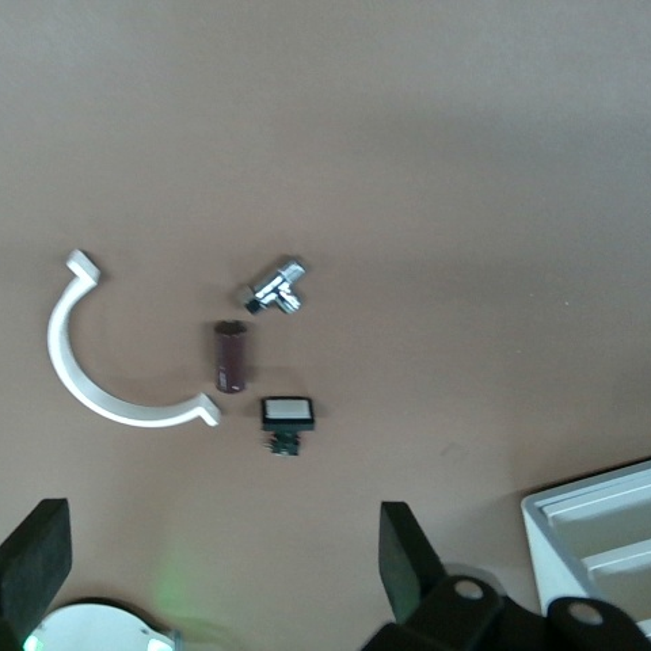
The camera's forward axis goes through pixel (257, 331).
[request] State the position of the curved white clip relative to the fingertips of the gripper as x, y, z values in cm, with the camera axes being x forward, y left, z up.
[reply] [32.6, 14.4, 0.1]
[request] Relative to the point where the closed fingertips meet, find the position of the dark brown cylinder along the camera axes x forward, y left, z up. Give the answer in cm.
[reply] [29.2, 1.3, 6.1]
